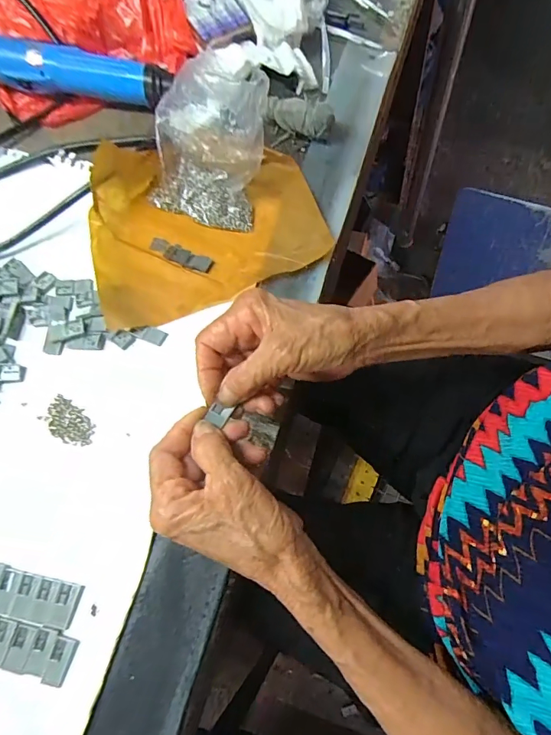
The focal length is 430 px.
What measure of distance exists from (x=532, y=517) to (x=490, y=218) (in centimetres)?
99.9

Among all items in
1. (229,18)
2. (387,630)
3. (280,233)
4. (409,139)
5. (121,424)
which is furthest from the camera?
(409,139)

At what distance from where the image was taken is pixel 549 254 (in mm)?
987

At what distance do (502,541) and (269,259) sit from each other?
0.280 meters

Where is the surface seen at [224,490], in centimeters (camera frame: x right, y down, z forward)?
(-2.4, 6.6, 22.8)

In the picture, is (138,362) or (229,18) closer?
(138,362)

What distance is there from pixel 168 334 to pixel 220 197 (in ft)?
0.444

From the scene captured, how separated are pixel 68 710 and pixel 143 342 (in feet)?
0.815

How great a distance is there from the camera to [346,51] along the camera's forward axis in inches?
19.12

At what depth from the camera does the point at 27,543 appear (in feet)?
1.050

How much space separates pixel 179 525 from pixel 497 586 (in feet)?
0.629

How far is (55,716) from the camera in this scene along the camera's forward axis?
26.5cm

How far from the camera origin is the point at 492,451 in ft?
0.972

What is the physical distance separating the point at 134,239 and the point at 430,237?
40.56 inches

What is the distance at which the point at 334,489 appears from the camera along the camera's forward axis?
20.38 inches

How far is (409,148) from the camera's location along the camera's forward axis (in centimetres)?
121.0

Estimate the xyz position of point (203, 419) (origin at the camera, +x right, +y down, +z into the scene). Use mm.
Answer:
(-41, 35, 280)

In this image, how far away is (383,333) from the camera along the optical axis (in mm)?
277

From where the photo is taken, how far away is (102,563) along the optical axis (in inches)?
11.94

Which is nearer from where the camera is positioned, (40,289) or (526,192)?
(40,289)

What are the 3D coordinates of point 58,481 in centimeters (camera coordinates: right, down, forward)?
(-15.1, 8.6, 33.6)

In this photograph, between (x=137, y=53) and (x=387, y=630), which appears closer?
(x=387, y=630)

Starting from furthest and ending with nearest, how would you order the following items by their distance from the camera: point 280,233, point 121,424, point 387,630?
point 280,233 → point 121,424 → point 387,630
